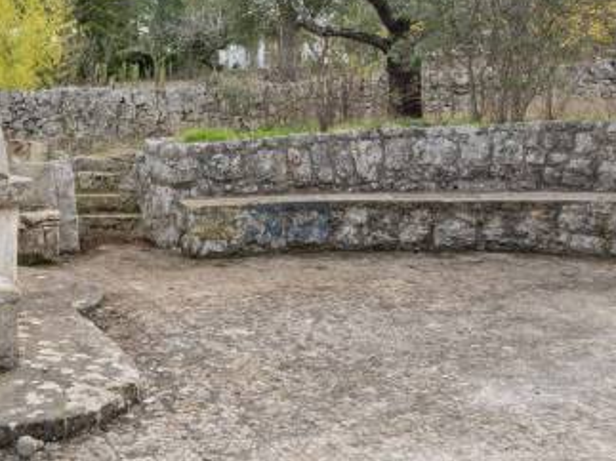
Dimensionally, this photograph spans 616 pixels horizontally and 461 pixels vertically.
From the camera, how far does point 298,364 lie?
4.63 m

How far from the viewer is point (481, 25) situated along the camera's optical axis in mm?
9618

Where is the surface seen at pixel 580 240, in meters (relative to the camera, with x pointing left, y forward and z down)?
(-2.40, 8.01, 0.09)

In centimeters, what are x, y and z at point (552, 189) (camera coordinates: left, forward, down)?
(-231, 858, -39)

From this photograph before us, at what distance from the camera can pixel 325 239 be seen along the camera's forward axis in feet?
26.6

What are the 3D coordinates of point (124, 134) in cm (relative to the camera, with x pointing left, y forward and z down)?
(353, 1696, -186)

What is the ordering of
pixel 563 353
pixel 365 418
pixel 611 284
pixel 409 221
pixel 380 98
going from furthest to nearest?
pixel 380 98, pixel 409 221, pixel 611 284, pixel 563 353, pixel 365 418

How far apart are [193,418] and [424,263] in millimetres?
4142

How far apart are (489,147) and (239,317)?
3.92 metres

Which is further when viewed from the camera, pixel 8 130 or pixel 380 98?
pixel 8 130

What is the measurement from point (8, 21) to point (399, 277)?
56.0 ft

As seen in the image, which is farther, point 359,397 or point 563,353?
point 563,353

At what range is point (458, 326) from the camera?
18.0 ft

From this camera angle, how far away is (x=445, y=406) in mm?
3979

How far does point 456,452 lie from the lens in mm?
3424

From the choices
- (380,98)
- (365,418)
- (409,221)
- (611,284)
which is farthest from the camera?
(380,98)

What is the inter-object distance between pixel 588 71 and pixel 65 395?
469 inches

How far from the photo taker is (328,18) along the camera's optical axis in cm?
1798

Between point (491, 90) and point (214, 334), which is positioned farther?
point (491, 90)

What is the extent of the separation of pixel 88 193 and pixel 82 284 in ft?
10.6

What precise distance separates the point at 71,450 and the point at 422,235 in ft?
17.3

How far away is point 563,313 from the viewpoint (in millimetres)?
5873

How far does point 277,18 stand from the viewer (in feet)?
59.9
